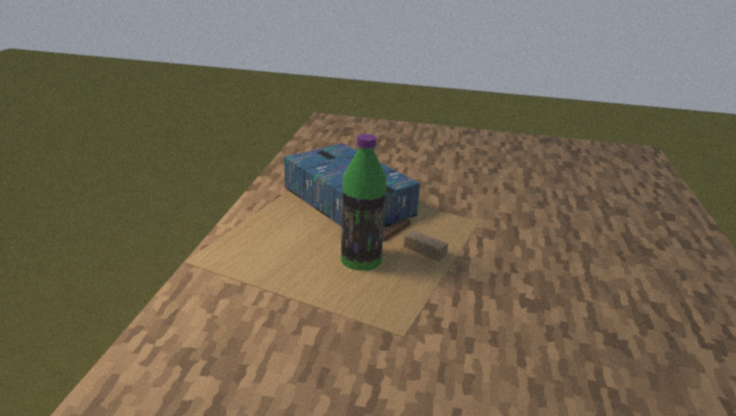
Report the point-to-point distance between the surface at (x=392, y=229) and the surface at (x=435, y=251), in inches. ~4 inches
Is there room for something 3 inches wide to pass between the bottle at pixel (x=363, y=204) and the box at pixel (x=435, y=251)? no
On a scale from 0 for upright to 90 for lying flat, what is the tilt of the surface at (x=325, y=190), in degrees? ~0°
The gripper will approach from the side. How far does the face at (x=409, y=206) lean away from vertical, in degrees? ~0°
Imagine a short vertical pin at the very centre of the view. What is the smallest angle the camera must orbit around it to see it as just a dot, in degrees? ~63°
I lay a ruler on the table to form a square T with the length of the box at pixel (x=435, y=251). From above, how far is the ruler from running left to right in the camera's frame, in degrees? ~54°
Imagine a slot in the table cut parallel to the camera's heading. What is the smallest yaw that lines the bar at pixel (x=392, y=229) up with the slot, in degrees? ~37°
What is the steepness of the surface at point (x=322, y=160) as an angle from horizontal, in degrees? ~0°
